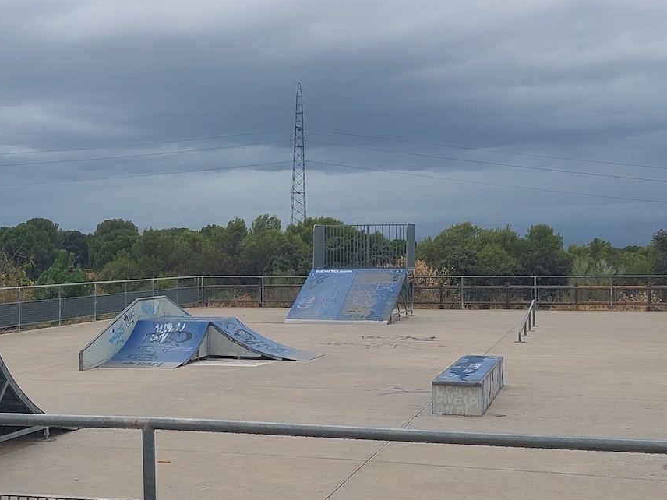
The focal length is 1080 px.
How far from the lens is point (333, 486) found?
8.98 metres

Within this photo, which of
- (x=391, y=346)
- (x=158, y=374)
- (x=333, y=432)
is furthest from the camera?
(x=391, y=346)

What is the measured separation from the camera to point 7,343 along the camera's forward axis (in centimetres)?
2344

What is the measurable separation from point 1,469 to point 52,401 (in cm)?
482

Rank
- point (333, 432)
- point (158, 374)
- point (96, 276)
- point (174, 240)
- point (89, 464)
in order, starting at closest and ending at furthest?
point (333, 432) < point (89, 464) < point (158, 374) < point (96, 276) < point (174, 240)

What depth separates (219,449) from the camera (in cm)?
1064

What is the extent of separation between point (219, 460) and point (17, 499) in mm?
4548

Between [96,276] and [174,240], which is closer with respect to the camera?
[96,276]

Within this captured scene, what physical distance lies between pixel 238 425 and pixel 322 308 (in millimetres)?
26772

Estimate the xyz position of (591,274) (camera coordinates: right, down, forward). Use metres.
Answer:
(9.94, 0.99, 43.62)

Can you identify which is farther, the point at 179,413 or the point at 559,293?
the point at 559,293

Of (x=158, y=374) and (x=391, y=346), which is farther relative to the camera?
(x=391, y=346)

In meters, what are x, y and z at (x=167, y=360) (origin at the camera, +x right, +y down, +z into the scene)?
(-2.97, 2.00, 19.19)

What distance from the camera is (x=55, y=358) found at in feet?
67.2

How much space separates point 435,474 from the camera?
31.1 feet

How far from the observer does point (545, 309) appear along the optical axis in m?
38.4

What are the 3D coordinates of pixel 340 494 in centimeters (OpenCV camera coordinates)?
(5, 197, 871)

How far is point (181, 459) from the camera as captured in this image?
10.1m

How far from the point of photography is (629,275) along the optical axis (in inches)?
1572

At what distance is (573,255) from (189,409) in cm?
4456

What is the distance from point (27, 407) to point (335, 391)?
5.68m

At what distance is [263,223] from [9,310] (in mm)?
52633

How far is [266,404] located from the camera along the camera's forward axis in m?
14.3
